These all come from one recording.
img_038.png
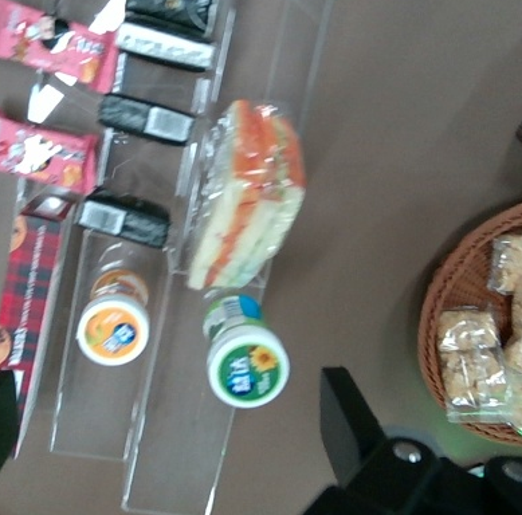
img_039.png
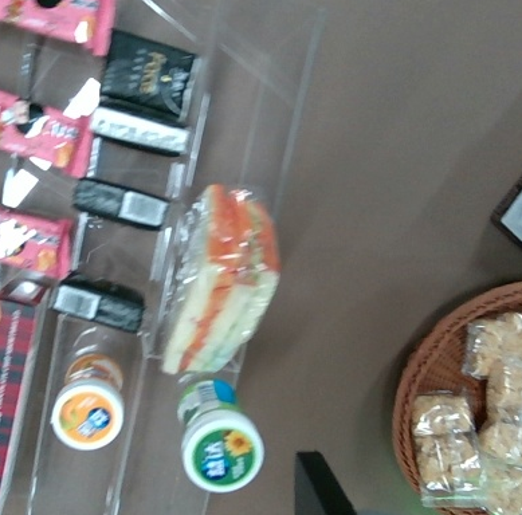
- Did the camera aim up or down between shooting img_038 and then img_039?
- Up.
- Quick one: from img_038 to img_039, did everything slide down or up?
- Down.
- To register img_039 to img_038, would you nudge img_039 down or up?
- Up.
